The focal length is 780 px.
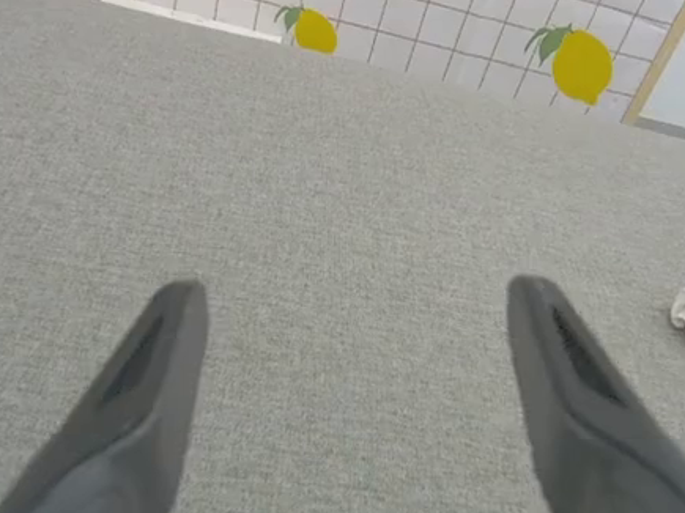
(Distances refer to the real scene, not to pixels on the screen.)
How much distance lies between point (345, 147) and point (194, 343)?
258 mm

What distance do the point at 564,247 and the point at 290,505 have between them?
0.579ft

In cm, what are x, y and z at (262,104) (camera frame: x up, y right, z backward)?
(7.3, -3.8, -36.3)

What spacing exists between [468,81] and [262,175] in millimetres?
723

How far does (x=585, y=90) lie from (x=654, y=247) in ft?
2.282

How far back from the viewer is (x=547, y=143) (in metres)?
0.411

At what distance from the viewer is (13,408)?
0.207 meters

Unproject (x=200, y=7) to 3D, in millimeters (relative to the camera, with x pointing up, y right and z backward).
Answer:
(303, -170, -917)

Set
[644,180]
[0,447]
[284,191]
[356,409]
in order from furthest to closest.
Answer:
[644,180]
[284,191]
[356,409]
[0,447]

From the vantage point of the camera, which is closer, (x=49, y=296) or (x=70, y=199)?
(x=49, y=296)

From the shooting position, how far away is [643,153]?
0.437 meters

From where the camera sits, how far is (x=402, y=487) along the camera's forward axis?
218 millimetres

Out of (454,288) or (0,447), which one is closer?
(0,447)

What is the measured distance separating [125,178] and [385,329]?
0.116 metres

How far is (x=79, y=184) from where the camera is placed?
28.2 centimetres

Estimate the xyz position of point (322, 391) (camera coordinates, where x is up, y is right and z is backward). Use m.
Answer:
(-0.041, -0.006, -0.235)

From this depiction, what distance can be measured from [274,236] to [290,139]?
0.240 feet

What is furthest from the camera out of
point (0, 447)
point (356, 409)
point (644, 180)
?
point (644, 180)

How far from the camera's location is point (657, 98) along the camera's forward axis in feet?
3.907

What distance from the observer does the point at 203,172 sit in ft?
1.000

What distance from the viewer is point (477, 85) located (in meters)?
0.983

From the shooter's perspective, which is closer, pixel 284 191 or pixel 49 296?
pixel 49 296

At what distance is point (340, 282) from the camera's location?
0.900 ft
